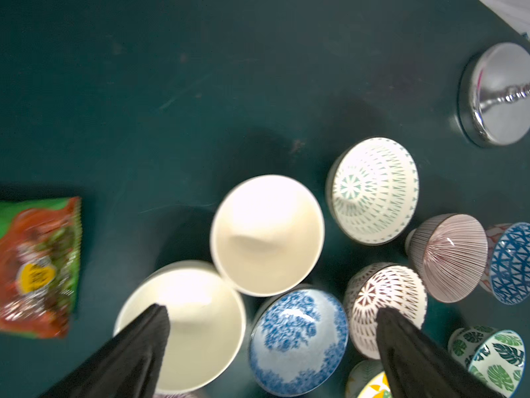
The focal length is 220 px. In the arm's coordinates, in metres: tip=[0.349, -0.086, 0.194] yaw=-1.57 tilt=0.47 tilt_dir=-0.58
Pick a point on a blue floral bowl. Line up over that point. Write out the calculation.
Blue floral bowl: at (300, 329)
Spot straight below the gripper: (234, 231)
Gap right in the image ≈ 0.080 m
Gap up in the image ≈ -0.123 m
Image right, in the arm's axes = (cos(yaw), sin(yaw)) = (cos(-1.57), sin(-1.57)) = (0.001, -1.000)
Image up, in the arm's axes = (-sin(yaw), cos(yaw)) = (1.000, 0.001)
Move = gap right * image right + gap up * image up = 0.080 * (0.001, -1.000) + (-0.123) * (1.000, 0.001) = (-0.123, -0.080) m
New position = tip + move = (0.349, -0.086) + (-0.123, -0.080) = (0.226, -0.166) m
Distance to move = sqrt((-0.123)^2 + (-0.080)^2) = 0.147 m
Lined up to begin with (within 0.02 m)? 0.147 >= 0.02, so no
